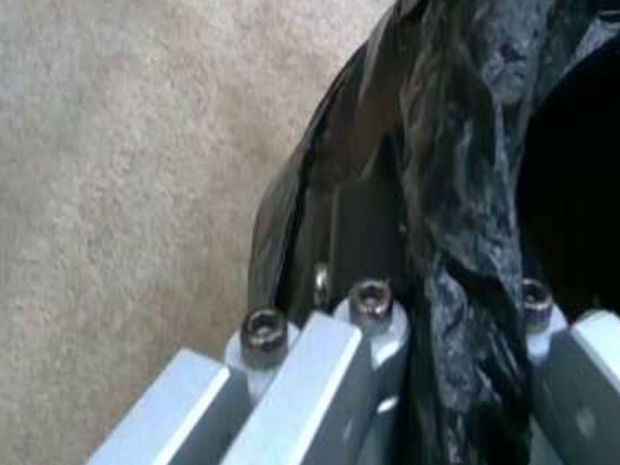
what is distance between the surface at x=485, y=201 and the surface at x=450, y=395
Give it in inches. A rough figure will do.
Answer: About 1 inch apart.
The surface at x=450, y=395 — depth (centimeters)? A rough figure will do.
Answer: I'd say 8 centimeters.
